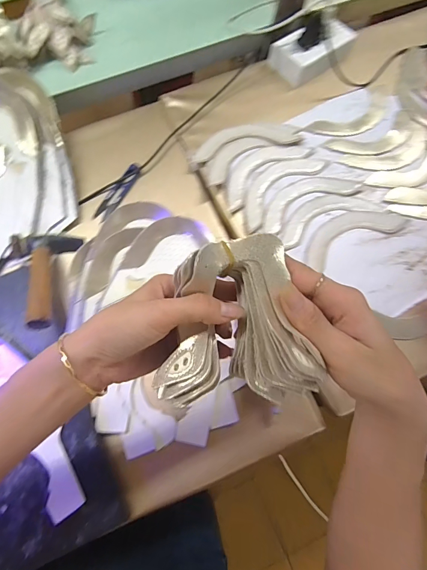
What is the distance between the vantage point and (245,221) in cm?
46.3

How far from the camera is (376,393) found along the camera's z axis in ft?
0.743

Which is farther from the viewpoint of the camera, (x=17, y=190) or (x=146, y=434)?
(x=17, y=190)

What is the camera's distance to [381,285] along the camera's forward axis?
1.466 feet

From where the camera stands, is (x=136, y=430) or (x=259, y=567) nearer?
(x=136, y=430)

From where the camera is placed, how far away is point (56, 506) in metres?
0.330

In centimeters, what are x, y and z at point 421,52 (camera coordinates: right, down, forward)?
(35.1, -39.5, 58.7)

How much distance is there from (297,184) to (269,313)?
0.313 metres

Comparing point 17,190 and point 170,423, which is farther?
point 17,190

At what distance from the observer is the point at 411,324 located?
42.6 cm

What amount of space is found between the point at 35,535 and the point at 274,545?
0.853 m

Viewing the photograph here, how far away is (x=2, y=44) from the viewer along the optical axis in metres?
0.463

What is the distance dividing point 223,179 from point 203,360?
0.318m

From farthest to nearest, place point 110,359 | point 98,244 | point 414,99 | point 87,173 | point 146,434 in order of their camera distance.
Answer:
point 414,99 → point 87,173 → point 98,244 → point 146,434 → point 110,359

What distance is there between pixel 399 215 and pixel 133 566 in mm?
545

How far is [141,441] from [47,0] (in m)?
0.661

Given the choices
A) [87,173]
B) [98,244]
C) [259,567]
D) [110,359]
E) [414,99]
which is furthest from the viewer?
[259,567]

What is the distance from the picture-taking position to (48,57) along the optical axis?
0.519m

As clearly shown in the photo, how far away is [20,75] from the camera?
0.457 m

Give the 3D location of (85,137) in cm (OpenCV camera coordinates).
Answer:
(-19.5, -22.5, 49.7)

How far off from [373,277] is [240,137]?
272mm

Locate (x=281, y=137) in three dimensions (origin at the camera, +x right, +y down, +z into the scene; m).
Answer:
(0.100, -0.221, 0.508)

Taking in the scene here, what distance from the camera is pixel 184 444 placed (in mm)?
377
